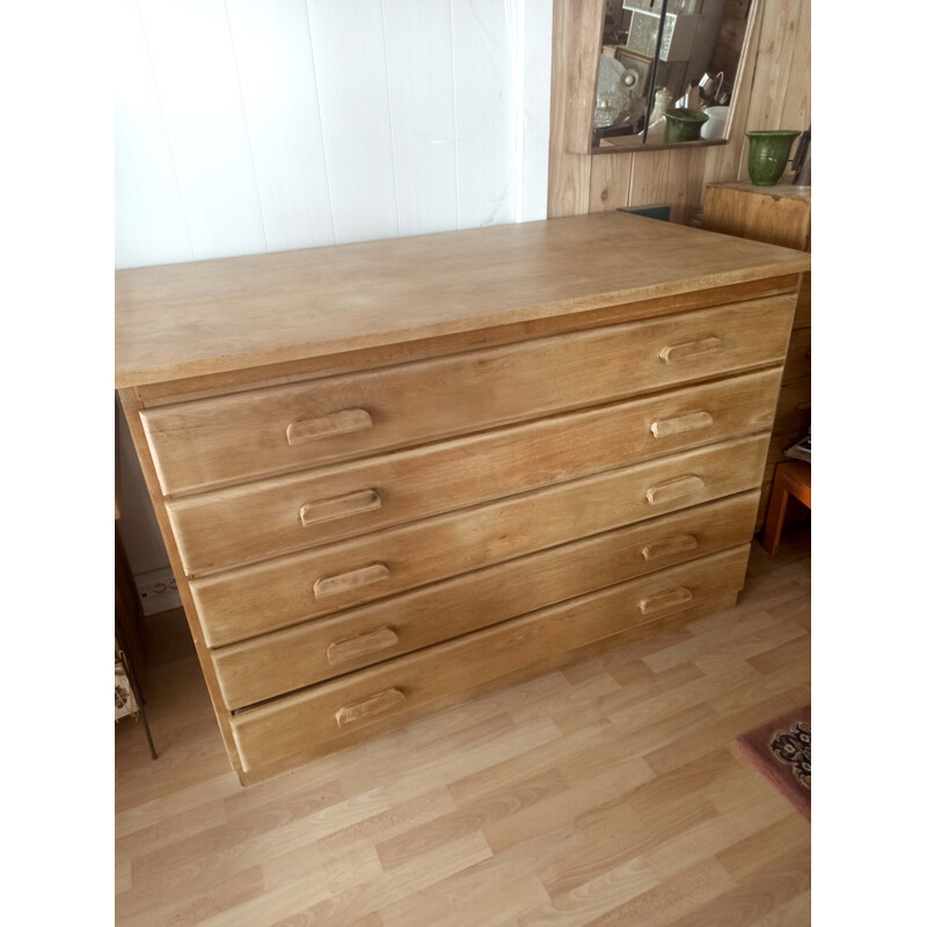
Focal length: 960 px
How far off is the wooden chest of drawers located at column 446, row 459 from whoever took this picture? 1.74 m
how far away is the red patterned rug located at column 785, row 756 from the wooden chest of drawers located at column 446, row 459 0.94 m
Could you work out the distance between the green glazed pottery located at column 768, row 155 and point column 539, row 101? 0.56 m
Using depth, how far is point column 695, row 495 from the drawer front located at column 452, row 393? 0.66 m
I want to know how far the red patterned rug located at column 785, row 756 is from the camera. 1.96 m
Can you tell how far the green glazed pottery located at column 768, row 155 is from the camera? 2.26 m
